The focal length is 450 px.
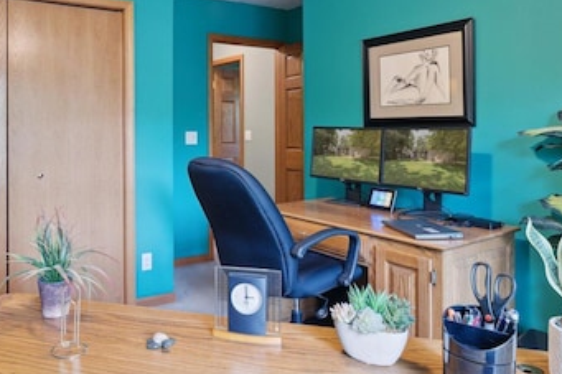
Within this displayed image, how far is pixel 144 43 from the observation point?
10.1 feet

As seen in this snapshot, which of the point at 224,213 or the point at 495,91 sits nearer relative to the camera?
the point at 224,213

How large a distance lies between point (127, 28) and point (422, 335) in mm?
2521

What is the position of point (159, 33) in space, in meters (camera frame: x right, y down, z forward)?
(-0.90, -1.13, 3.14)

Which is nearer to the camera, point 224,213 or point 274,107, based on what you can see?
point 224,213

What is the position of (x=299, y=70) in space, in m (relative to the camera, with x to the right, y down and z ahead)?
(0.16, -1.20, 4.57)

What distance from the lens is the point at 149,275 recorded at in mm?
3332

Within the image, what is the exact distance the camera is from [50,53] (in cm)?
268

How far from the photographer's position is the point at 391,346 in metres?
1.03

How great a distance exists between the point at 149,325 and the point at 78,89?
2.20 meters

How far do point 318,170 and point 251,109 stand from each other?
7.76 feet

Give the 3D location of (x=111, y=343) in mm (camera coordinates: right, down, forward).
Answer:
(-400, 360, 1047)

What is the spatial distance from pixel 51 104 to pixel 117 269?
1.23 meters

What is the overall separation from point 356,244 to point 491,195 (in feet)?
2.92

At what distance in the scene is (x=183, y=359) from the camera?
1.00m

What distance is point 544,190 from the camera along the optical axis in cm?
249

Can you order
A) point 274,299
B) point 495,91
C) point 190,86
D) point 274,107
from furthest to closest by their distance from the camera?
point 274,107, point 190,86, point 495,91, point 274,299

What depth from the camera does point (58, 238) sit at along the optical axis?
1.13 meters

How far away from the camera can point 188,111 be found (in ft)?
13.5

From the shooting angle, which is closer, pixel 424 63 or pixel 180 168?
pixel 424 63

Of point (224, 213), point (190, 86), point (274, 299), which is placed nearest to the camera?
point (274, 299)

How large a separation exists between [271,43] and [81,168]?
2481 millimetres

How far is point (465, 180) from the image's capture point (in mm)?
2442
